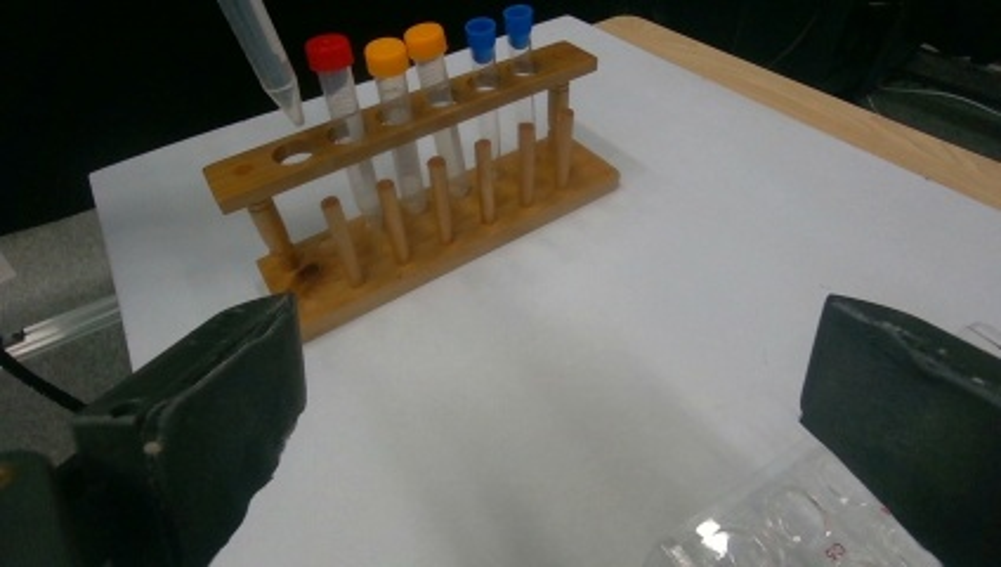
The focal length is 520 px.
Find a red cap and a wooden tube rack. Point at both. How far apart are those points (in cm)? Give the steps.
Red cap: pixel (329, 48), depth ≈ 24.2 cm
Wooden tube rack: pixel (345, 270), depth ≈ 28.8 cm
Offset in the image plane ≈ 10.4 cm
Depth offset = 28.8 − 24.2 = 4.6 cm
Straight-line distance = √(offset in the image plane² + depth offset²) = √(10.4² + 4.6²) = 11.4 cm
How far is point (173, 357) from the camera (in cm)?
6.4
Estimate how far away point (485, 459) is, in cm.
23.8
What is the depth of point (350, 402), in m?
0.26
